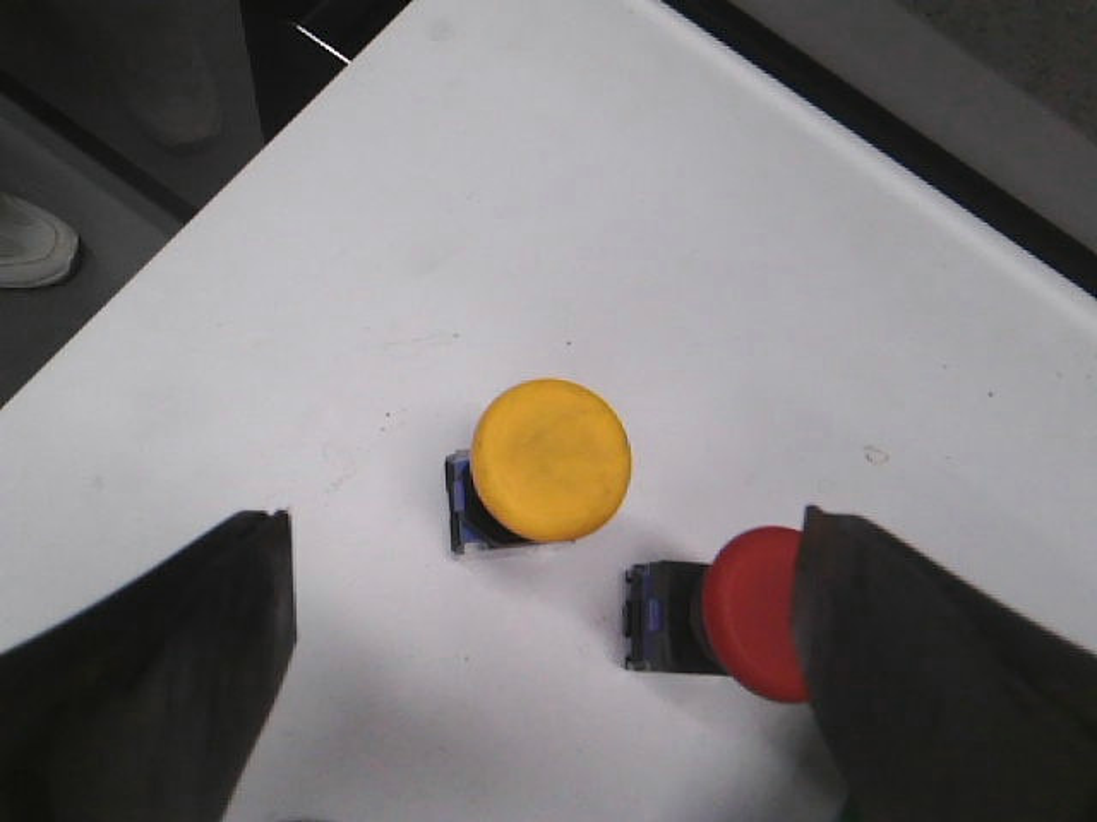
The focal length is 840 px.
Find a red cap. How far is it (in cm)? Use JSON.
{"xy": [751, 574], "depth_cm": 19.9}
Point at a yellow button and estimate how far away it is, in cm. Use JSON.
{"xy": [551, 444], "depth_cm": 19.7}
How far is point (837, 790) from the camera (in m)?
0.260
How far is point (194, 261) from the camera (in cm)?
27.1
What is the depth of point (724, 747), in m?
0.256
